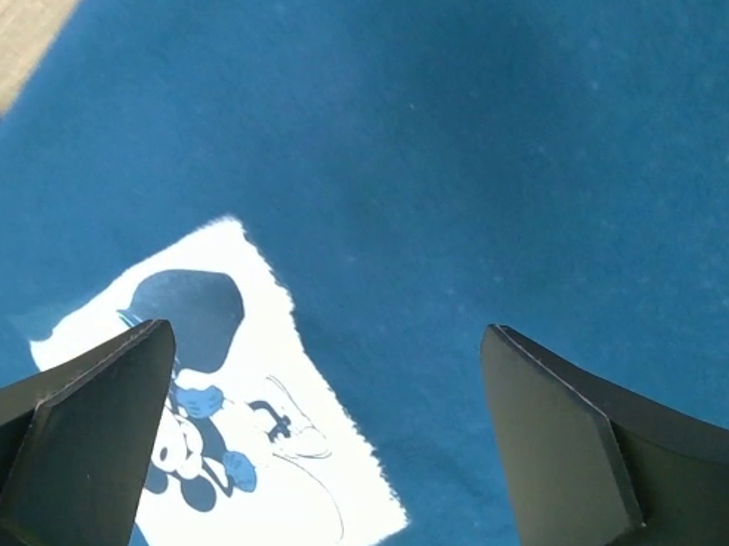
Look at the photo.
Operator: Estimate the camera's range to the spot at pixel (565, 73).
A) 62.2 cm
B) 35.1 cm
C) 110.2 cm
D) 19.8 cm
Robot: D
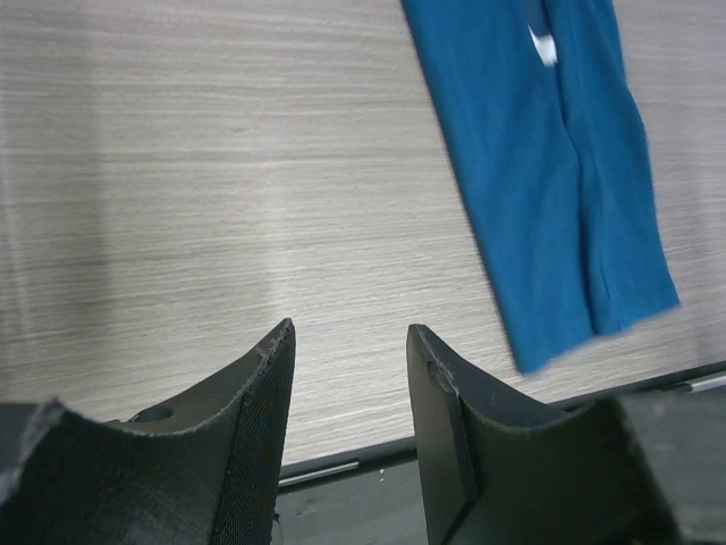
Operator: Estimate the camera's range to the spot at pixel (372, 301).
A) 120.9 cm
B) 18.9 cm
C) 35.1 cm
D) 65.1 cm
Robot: C
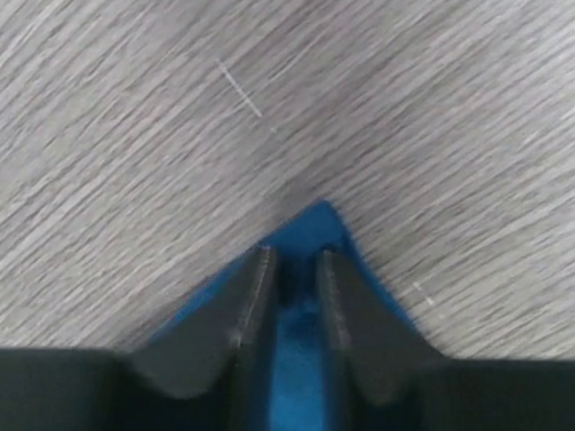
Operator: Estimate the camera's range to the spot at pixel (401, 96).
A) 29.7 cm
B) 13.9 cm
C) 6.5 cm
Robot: B
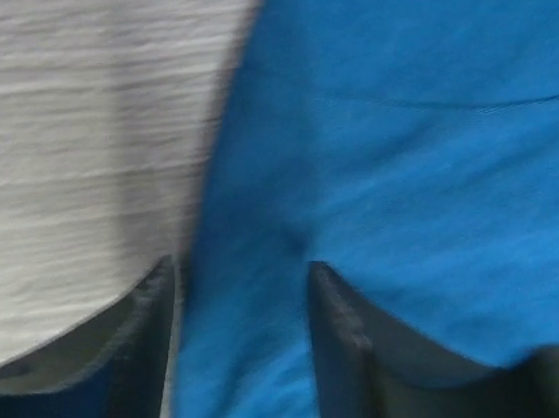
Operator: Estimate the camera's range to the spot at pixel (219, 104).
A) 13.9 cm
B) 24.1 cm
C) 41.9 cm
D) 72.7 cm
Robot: A
